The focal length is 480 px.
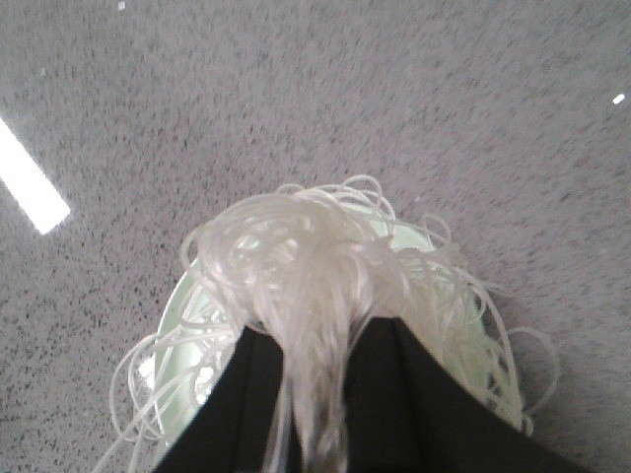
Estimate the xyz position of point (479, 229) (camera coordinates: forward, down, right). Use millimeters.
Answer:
(305, 3, 105)

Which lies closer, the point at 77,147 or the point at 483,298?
the point at 483,298

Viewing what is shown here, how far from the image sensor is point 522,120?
335mm

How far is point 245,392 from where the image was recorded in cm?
8.4

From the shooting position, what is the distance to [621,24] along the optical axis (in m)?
0.362

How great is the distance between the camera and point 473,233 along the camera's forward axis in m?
0.304

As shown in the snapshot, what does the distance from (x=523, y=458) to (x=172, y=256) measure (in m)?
0.279

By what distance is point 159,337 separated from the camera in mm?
279

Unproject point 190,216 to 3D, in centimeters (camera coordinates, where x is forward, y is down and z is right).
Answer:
(32.7, -0.6, -8.2)

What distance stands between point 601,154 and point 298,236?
0.908 feet

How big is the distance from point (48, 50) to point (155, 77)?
0.319 feet

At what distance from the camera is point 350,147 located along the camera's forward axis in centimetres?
33.7

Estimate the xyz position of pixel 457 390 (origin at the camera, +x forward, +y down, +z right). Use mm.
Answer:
(80, 27, 24)

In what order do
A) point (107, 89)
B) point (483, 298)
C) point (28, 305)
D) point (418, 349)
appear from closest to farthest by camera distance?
point (418, 349)
point (483, 298)
point (28, 305)
point (107, 89)

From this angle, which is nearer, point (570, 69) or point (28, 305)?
point (28, 305)

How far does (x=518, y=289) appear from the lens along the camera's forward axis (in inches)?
11.36

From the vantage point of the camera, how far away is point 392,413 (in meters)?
0.080

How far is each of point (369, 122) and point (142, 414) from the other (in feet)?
0.764

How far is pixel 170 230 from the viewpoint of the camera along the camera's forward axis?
324 millimetres

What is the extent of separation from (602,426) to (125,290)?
0.285 m

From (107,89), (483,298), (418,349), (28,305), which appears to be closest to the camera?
(418,349)

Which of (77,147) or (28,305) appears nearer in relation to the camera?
(28,305)

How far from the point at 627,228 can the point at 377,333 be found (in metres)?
0.268
